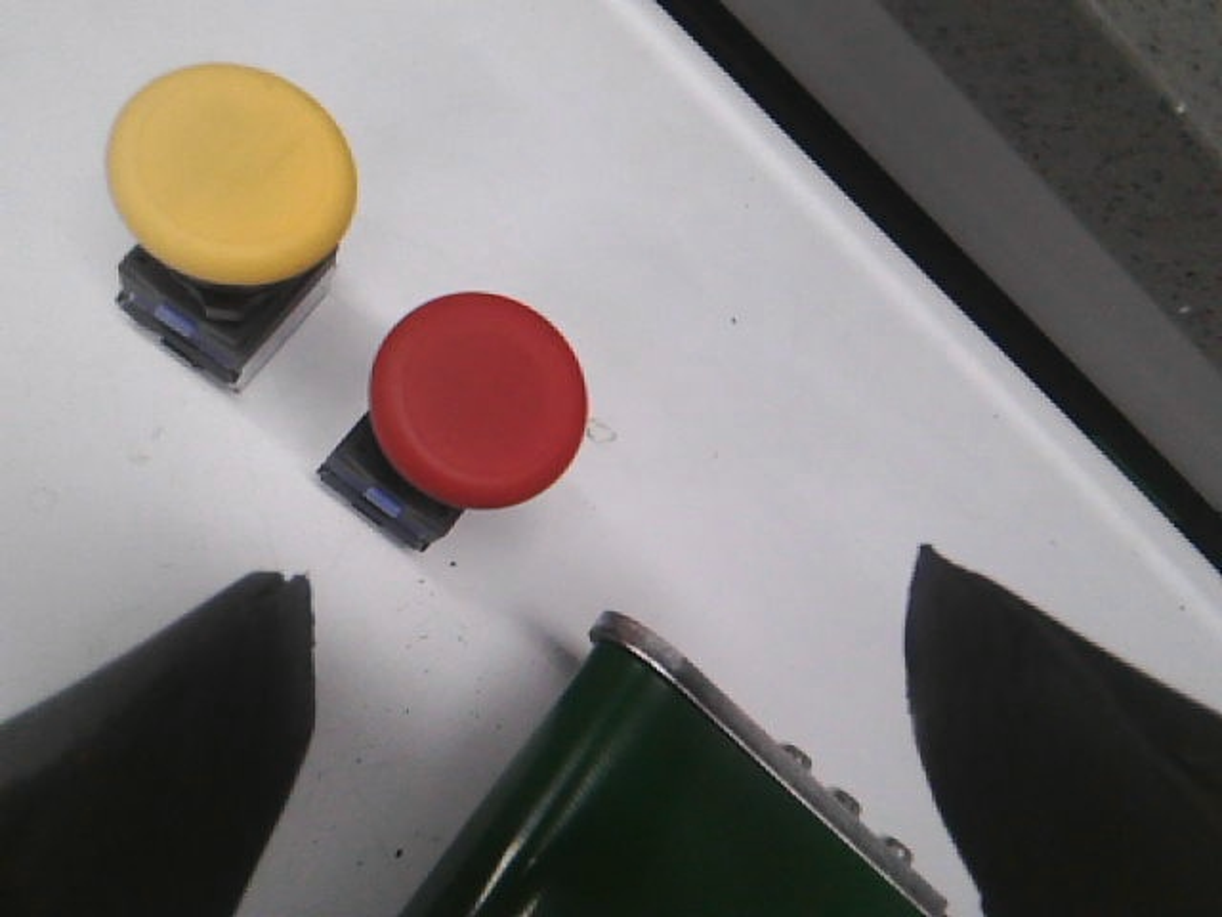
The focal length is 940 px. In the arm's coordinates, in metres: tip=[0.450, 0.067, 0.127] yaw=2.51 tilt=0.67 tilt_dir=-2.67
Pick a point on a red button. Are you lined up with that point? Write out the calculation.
Red button: pixel (478, 386)
Going straight down, the gripper lands at: (428, 658)
Offset right in the image: about -0.009 m (measured in the arm's xy plane; from this camera angle, the point appears right of the landing spot)
Offset up in the image: about 0.047 m
Image right, in the arm's axes = (cos(yaw), sin(yaw)) = (cos(2.51), sin(2.51)) = (-0.807, 0.590)
Image up, in the arm's axes = (-sin(yaw), cos(yaw)) = (-0.590, -0.807)
Move = offset right * image right + offset up * image up = -0.009 * (-0.807, 0.590) + 0.047 * (-0.590, -0.807) = (-0.020, -0.043) m
New position = tip + move = (0.450, 0.067) + (-0.020, -0.043) = (0.430, 0.024) m
Distance to move = sqrt((-0.020)^2 + (-0.043)^2) = 0.047 m
Lined up (within 0.02 m)? 0.047 >= 0.02, so no
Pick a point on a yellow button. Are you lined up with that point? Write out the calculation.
Yellow button: pixel (231, 167)
Going straight down, the gripper lands at: (428, 658)
Offset right in the image: about -0.052 m
Offset up in the image: about 0.078 m
Image right, in the arm's axes = (cos(yaw), sin(yaw)) = (cos(2.51), sin(2.51)) = (-0.807, 0.590)
Image up, in the arm's axes = (-sin(yaw), cos(yaw)) = (-0.590, -0.807)
Move = offset right * image right + offset up * image up = -0.052 * (-0.807, 0.590) + 0.078 * (-0.590, -0.807) = (-0.004, -0.094) m
New position = tip + move = (0.450, 0.067) + (-0.004, -0.094) = (0.446, -0.027) m
Distance to move = sqrt((-0.004)^2 + (-0.094)^2) = 0.094 m
Lined up (within 0.02 m)? 0.094 >= 0.02, so no
